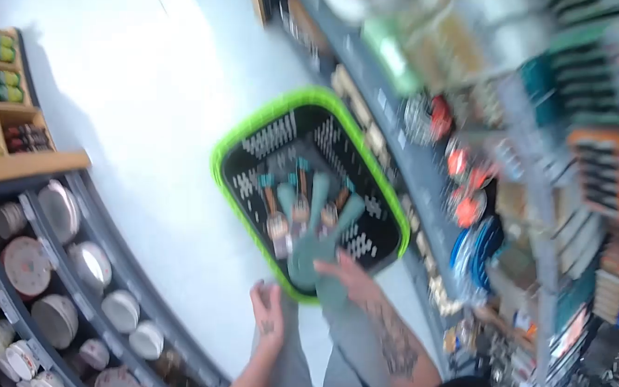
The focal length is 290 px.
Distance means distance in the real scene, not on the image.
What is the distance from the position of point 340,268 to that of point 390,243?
251mm

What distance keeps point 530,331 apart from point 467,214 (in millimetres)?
384

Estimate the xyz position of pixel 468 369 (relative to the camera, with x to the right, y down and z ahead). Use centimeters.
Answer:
(87.9, 90.8, 115.0)

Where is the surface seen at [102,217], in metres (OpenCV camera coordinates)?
(-0.860, 0.079, 0.970)

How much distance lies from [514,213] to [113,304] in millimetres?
1384

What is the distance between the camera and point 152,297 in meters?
1.040

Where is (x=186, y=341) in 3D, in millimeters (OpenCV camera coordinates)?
(-543, 653, 1069)

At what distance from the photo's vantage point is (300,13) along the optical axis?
2.466 feet

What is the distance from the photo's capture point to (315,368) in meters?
1.036

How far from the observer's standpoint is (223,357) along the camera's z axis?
1156mm

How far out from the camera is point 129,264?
3.343 feet

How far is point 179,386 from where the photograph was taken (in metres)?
0.942

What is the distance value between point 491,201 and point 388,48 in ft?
1.608

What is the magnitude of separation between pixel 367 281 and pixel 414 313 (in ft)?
2.869

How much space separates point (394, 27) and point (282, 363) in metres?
0.863

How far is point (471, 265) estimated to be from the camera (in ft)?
2.547

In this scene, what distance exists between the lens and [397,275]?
46.25 inches

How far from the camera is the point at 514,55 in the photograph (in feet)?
1.031
